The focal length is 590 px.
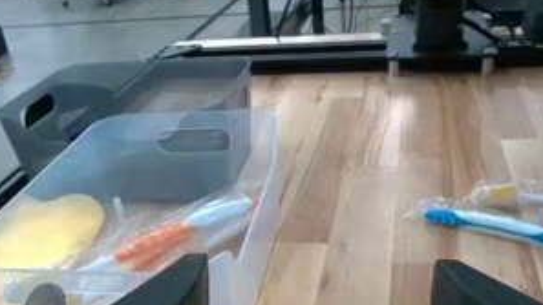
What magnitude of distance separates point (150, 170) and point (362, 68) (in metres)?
0.372

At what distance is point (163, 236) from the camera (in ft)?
1.216

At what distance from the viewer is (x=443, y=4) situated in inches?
27.47

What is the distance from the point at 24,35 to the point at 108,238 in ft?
14.459

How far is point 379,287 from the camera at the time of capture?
1.177ft

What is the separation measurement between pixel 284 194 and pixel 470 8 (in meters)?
0.401

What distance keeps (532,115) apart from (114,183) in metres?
0.391

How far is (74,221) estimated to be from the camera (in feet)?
1.452

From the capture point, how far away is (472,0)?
0.719 meters

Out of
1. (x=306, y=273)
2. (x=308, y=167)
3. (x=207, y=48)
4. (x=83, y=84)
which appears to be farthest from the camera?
(x=207, y=48)

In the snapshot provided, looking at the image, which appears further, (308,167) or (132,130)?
(308,167)

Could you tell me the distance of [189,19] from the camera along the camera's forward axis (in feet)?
14.047

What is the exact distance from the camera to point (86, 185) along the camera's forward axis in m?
0.463

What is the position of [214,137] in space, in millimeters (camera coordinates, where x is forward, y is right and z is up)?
(457, -44, 11)

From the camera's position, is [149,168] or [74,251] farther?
[149,168]

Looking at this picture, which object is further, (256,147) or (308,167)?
(308,167)

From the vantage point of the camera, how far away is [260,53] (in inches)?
32.08

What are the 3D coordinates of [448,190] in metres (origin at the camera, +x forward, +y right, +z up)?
(0.456, 0.136, -0.030)

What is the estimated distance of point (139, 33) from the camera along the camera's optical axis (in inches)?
160.31

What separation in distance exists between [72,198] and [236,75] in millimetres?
212

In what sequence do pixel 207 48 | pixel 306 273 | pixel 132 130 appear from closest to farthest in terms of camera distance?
1. pixel 306 273
2. pixel 132 130
3. pixel 207 48

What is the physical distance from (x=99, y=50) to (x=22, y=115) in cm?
347.4

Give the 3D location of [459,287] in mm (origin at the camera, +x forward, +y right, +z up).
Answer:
(92, 30, -21)
